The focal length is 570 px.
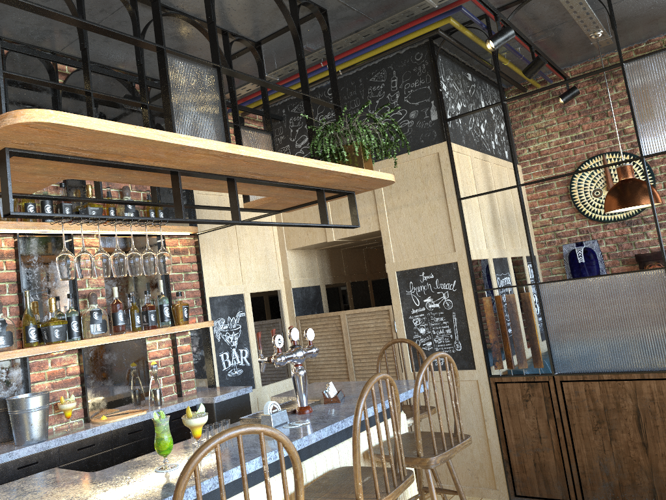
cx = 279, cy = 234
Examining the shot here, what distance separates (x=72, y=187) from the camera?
3.67 meters

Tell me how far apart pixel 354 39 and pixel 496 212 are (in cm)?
197

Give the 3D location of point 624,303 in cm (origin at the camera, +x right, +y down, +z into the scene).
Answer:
(210, 41, 349)

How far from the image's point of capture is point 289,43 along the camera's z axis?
13.3ft

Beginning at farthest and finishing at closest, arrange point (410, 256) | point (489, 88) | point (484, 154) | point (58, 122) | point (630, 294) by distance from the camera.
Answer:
point (489, 88), point (484, 154), point (410, 256), point (630, 294), point (58, 122)

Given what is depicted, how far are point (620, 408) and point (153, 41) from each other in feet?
12.2

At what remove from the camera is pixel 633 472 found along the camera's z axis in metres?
3.43

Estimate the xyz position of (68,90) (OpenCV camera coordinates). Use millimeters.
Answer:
(-1020, -700, 2780)

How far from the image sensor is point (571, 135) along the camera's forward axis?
529 centimetres

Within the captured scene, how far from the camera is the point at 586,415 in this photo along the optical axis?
3590 millimetres

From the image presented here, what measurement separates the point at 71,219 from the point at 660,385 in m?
3.38

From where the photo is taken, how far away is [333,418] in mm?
2594

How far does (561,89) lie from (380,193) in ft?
7.36

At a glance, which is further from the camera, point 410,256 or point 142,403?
point 410,256

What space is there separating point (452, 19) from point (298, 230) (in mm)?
2099

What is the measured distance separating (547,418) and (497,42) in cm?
244

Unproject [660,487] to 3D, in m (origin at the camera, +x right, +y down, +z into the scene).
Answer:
(2.23, 1.47, 3.34)

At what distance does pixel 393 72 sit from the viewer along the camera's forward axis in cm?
448

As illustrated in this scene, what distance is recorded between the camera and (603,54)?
5119 millimetres

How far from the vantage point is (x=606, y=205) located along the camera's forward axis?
415 cm

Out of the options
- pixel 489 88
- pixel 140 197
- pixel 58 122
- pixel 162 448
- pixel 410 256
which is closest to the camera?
pixel 58 122

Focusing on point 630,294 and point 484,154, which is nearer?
point 630,294

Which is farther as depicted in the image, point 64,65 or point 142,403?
point 142,403
